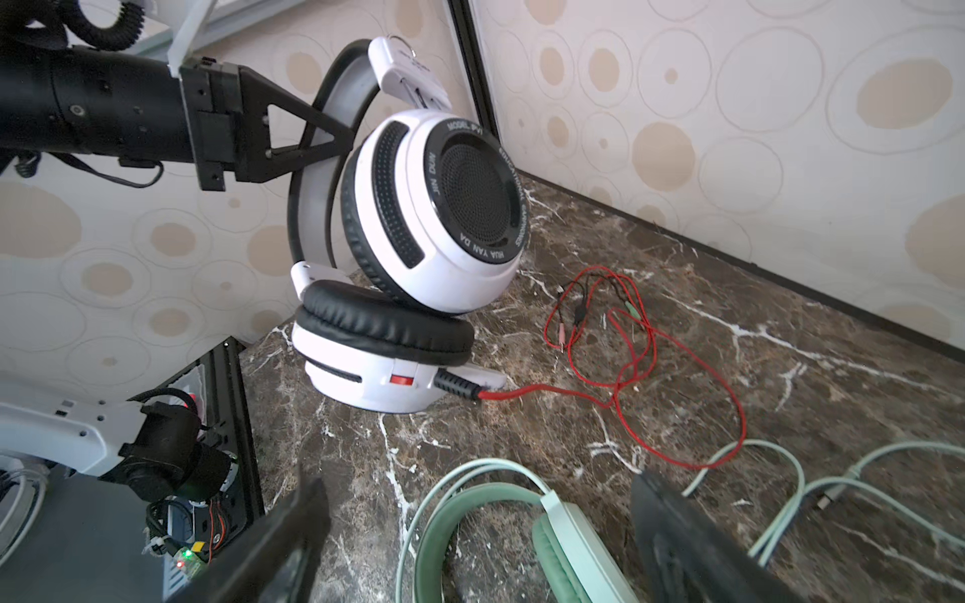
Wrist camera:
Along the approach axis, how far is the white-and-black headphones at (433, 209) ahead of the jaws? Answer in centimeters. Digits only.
9.1
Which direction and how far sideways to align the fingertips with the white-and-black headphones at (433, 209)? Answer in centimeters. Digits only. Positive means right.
-1.9
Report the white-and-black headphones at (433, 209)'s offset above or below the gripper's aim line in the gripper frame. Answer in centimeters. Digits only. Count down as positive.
-5.2
